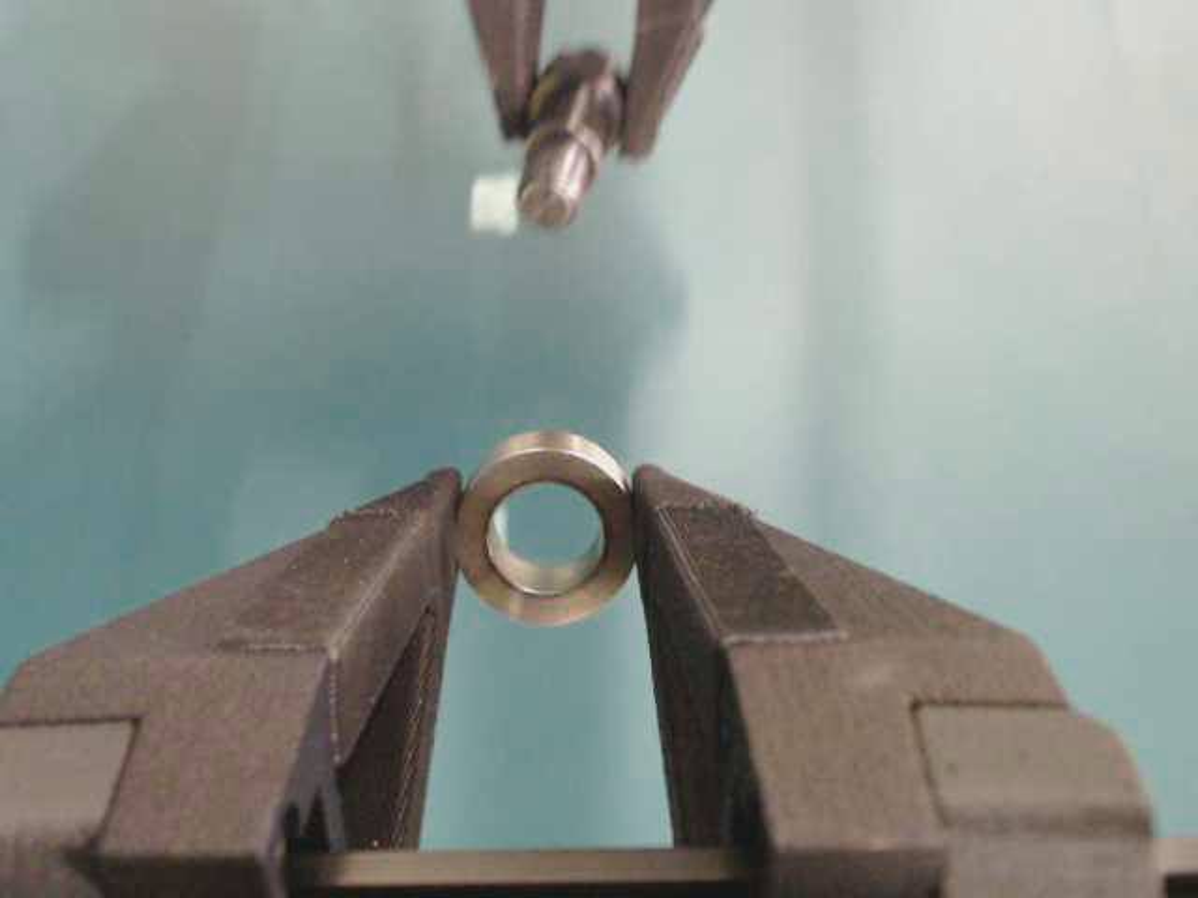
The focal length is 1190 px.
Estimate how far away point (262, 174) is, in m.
0.280
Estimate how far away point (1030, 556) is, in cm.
25.9
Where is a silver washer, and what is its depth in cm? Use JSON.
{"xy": [534, 593], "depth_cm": 16.1}
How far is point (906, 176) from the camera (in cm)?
30.4
